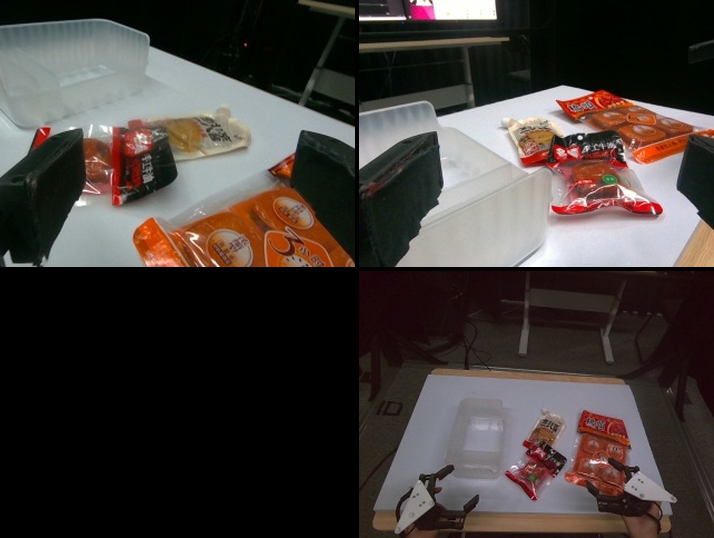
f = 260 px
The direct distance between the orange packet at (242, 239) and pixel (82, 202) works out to 15 cm.
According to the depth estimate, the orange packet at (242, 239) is 21 cm from the camera.
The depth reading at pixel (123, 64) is 46 cm.
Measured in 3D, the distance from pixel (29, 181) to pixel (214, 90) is 46 cm.
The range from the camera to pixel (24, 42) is 38 cm.
